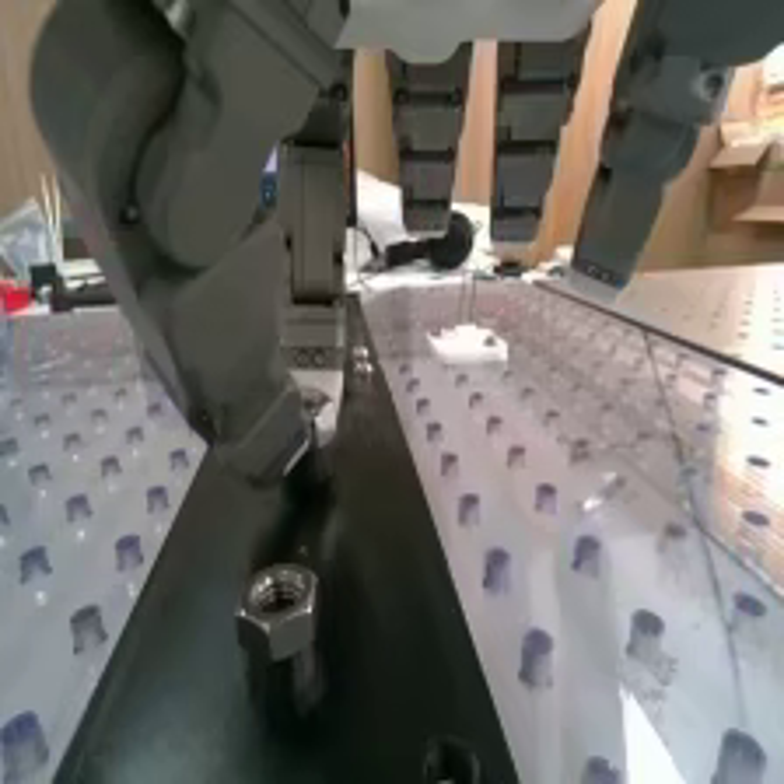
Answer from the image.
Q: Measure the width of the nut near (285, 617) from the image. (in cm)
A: 1.2 cm
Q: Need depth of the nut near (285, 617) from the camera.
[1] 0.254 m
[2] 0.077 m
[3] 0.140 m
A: 2
